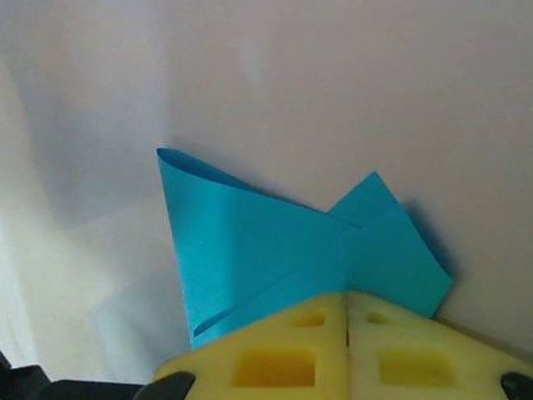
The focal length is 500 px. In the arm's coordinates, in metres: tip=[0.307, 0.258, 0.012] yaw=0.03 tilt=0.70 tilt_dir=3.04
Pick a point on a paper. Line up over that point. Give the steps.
Paper: pixel (258, 253)
Where the gripper would land: (355, 313)
Error right in the image ≈ -0.025 m
Error up in the image ≈ 0.003 m
Image right, in the arm's axes = (cos(yaw), sin(yaw)) = (cos(0.03), sin(0.03)) = (1.000, 0.030)
Image up, in the arm's axes = (-sin(yaw), cos(yaw)) = (-0.030, 1.000)
Move = error right × image right + error up × image up = -0.025 × (1.000, 0.030) + 0.003 × (-0.030, 1.000) = (-0.025, 0.002) m
Goal = tip + move = (0.307, 0.258) + (-0.025, 0.002) = (0.282, 0.260) m
Length of the move = √((-0.025)² + 0.002²) = 0.025 m
Lined up before moving (within 0.02 m)? 0.025 ≥ 0.02, so no
